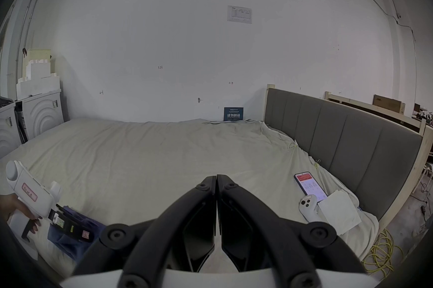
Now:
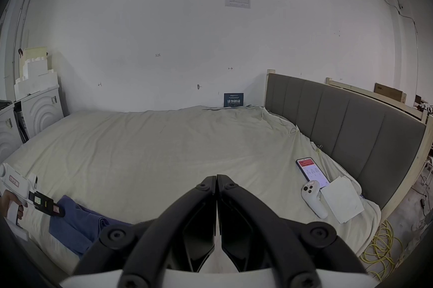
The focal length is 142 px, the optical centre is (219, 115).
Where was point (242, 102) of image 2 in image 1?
[242, 116]
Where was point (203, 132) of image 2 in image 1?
[202, 145]
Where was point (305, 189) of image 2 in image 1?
[303, 203]
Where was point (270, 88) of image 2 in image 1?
[269, 103]
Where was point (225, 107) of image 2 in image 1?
[225, 121]
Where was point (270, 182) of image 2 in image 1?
[268, 196]
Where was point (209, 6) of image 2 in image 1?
[212, 21]
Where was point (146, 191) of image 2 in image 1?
[145, 202]
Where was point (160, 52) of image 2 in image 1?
[163, 64]
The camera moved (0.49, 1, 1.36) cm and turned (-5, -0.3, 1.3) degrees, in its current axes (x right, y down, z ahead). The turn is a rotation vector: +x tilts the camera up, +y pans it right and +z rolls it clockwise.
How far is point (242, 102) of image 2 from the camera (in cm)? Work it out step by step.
In image 1: (242, 116)
Lens distortion: small
With the camera's turn undone = (242, 116) rotated by (5, 0.3, -1.3) degrees = (243, 103)
Parallax in x = 243 - 242 = 1 px, too small to triangulate
Estimated depth ≈ 127.1 cm
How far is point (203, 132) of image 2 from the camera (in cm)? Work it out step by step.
In image 1: (202, 145)
Lens distortion: small
With the camera's turn undone = (202, 145) rotated by (5, 0.3, -1.3) degrees = (204, 133)
Parallax in x = 204 - 203 = 1 px, too small to triangulate
Estimated depth ≈ 74.5 cm
